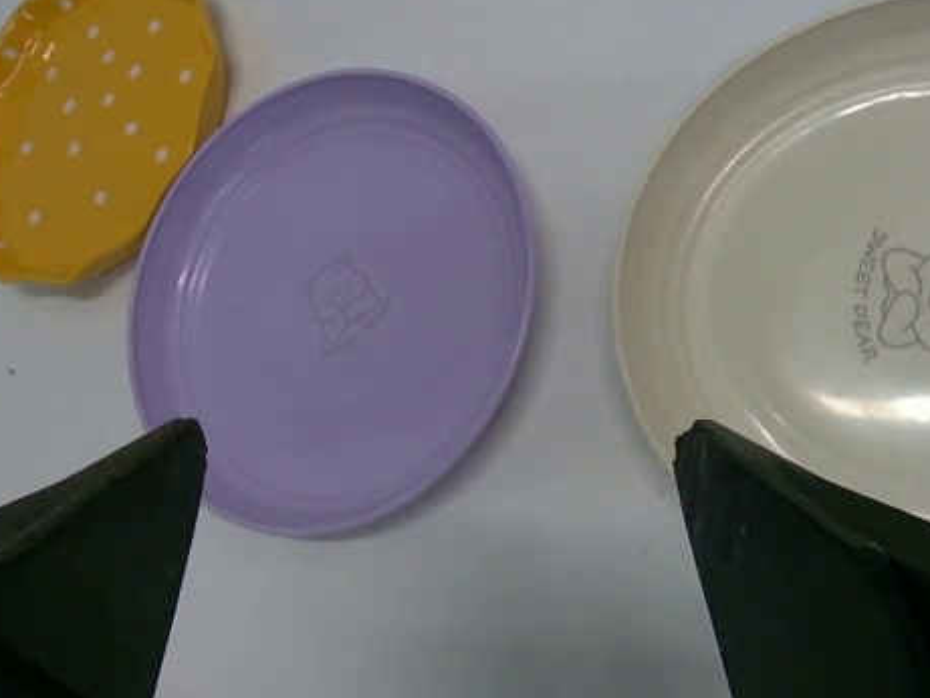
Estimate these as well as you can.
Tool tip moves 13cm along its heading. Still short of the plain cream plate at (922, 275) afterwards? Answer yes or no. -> No.
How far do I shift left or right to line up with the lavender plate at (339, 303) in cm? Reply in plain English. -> 4.5cm to the left to line up with the lavender plate at (339, 303).
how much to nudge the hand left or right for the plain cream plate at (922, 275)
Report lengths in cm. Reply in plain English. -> About 15.6cm to the right.
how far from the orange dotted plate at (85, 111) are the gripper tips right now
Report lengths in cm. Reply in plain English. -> Around 38.3cm to the orange dotted plate at (85, 111).
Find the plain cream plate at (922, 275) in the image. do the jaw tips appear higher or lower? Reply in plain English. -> The jaw tips are lower in the image.
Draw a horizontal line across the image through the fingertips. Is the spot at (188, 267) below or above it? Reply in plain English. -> The spot at (188, 267) appears above the fingertips in the image.
